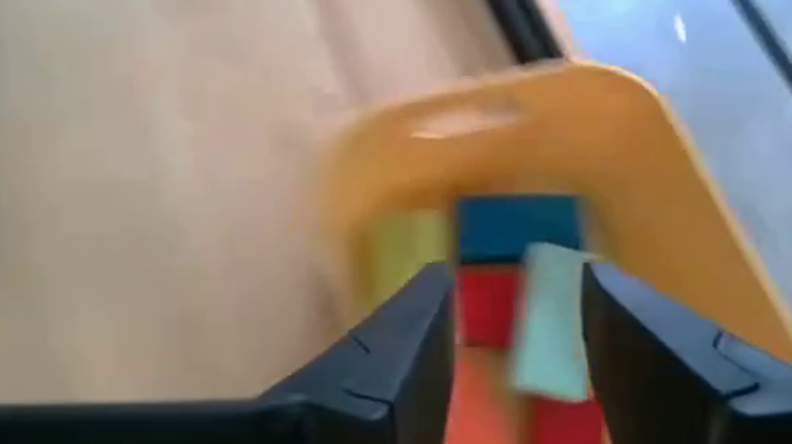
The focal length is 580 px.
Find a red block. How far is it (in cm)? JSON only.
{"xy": [485, 282], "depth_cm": 24.2}
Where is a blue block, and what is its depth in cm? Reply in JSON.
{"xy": [505, 222], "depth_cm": 25.5}
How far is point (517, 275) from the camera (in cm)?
24.6
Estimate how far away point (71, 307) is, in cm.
21.7
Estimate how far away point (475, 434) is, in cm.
22.2
